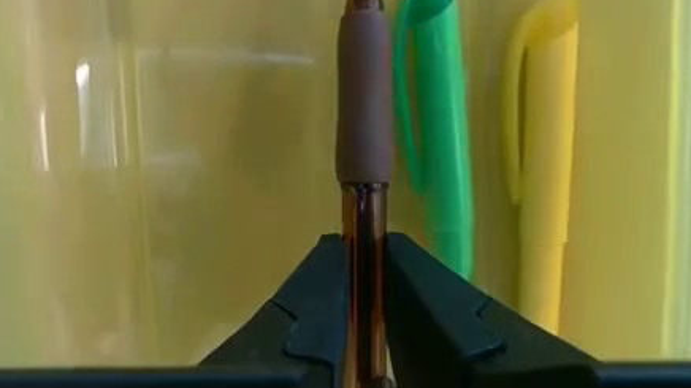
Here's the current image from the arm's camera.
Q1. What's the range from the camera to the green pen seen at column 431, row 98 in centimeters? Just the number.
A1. 11.8

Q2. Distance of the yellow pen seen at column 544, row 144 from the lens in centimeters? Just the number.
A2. 12.9

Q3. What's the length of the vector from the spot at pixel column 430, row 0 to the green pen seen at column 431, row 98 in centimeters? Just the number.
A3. 2.2

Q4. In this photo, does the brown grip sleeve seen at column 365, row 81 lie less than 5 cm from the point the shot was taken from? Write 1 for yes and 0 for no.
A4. 0

